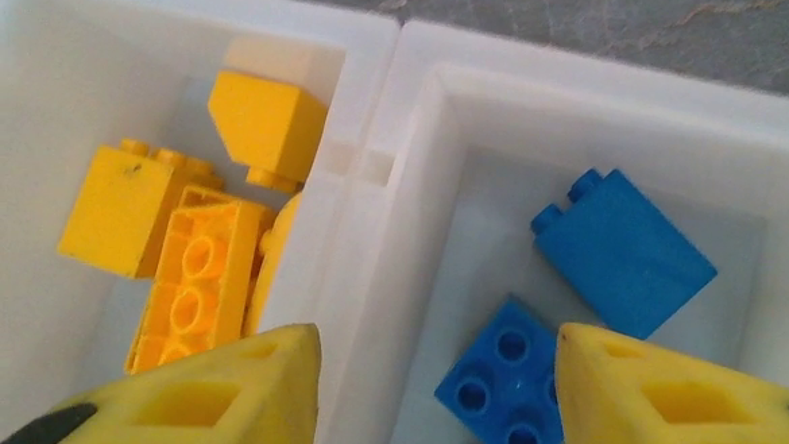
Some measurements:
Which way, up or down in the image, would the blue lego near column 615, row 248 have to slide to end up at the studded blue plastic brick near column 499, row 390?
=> Down.
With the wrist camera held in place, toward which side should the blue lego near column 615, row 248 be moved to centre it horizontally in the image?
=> Left.
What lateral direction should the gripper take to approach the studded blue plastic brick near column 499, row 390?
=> Right.
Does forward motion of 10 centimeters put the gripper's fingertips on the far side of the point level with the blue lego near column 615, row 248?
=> Yes.
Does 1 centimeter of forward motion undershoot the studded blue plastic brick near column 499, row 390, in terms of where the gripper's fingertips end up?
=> Yes.
